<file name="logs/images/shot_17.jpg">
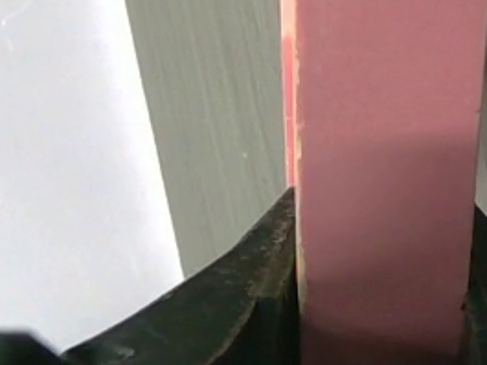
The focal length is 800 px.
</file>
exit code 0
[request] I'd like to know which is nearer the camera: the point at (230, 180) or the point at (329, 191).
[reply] The point at (329, 191)
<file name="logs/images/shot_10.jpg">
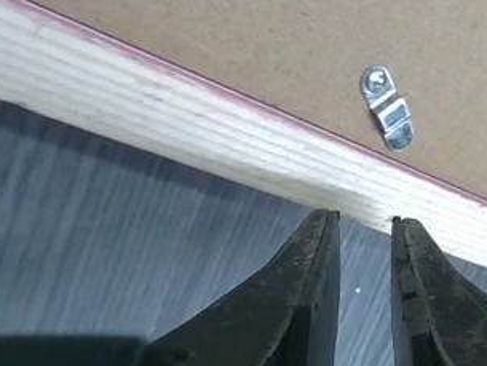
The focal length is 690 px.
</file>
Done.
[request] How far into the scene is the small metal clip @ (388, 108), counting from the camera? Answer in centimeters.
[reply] About 15.7 cm
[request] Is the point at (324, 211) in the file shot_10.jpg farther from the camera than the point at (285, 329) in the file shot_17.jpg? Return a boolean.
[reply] True
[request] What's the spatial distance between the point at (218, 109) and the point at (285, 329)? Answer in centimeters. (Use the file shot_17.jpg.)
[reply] About 45.1 cm
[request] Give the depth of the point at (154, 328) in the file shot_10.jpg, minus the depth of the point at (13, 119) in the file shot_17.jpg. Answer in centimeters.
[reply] -48.3 cm
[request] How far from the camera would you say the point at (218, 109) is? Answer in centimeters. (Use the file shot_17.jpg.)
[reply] About 55.2 cm
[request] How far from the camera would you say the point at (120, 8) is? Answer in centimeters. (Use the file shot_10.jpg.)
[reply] About 13.0 cm
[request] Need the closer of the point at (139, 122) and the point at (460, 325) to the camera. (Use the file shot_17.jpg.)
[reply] The point at (460, 325)
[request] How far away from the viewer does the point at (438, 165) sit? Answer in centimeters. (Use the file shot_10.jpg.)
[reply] About 17.1 cm
